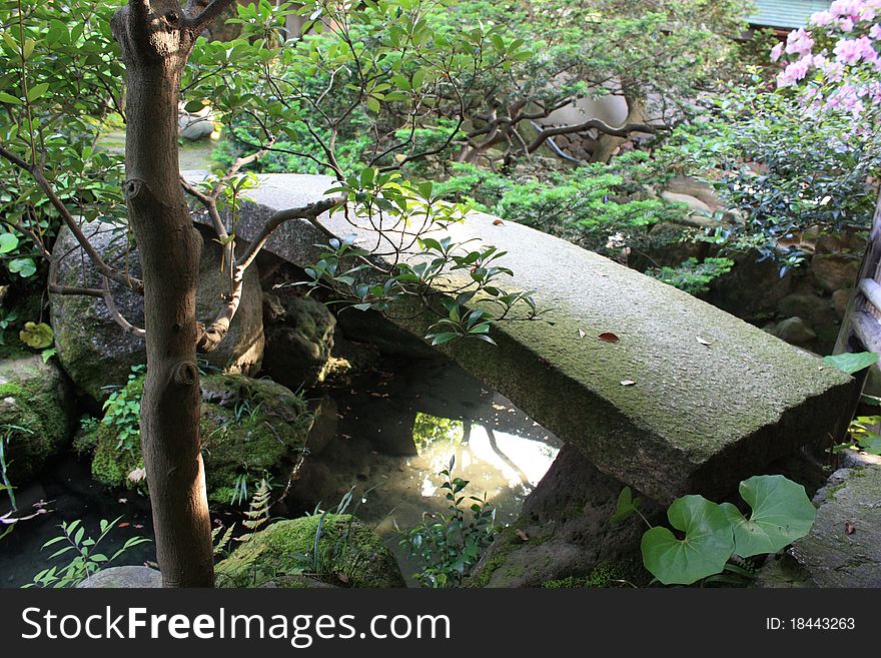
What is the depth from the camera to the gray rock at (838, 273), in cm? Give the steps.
Edges: (810, 269), (859, 269)
Physical span parallel to the image plane: about 35.9 cm
Span in pixels = 859 - 810 = 49 px
Focal length: about 640 px
Depth = focal length * physical span / span in pixels = 640 * 35.9 / 49 = 468.9 cm
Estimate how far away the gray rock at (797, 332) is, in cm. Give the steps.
Edges: (774, 333), (815, 333)
Physical span parallel to the image plane: about 30.5 cm
Span in pixels = 815 - 774 = 41 px
Depth = focal length * physical span / span in pixels = 640 * 30.5 / 41 = 476.1 cm
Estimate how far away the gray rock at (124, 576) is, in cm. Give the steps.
Edges: (77, 584), (163, 584)
Physical span parallel to the image plane: about 28.7 cm
Span in pixels = 163 - 77 = 86 px
Depth = focal length * physical span / span in pixels = 640 * 28.7 / 86 = 213.6 cm
